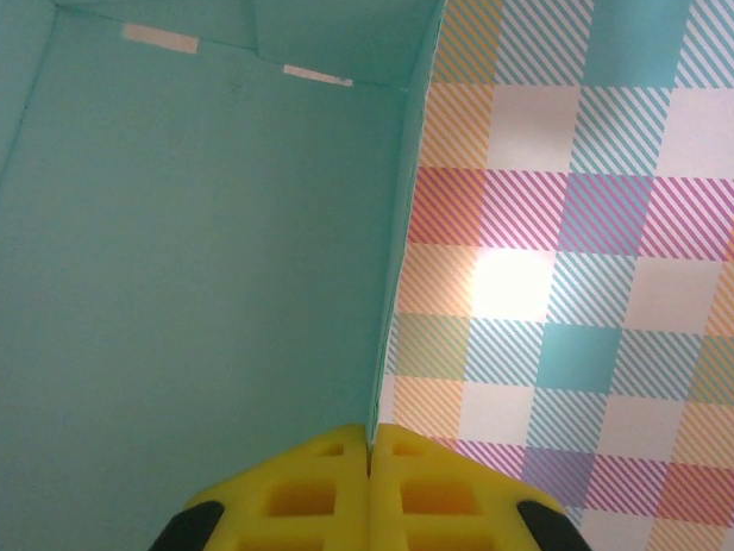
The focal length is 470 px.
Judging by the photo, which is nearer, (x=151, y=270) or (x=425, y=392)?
(x=151, y=270)

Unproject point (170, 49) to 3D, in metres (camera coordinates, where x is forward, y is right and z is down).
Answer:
(0.133, -0.057, -0.066)

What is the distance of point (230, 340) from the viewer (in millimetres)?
126

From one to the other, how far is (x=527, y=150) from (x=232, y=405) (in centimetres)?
46.6

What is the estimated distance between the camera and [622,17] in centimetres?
45.9

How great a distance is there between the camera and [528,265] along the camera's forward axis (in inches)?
21.33

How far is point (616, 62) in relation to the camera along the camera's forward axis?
0.471 metres

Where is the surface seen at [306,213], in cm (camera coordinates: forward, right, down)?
(13.2, -1.7, -1.7)

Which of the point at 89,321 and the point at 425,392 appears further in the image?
the point at 425,392

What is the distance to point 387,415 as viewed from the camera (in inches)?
24.52

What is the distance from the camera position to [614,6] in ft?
1.500

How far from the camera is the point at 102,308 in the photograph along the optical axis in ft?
0.406

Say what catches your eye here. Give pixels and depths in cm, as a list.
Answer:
- paper box (200, 226): 12.9 cm

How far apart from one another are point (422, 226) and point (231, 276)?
0.430 m

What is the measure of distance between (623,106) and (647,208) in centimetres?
11.2

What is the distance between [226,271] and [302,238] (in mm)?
23

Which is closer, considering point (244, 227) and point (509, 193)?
point (244, 227)

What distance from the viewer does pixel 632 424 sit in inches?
22.97
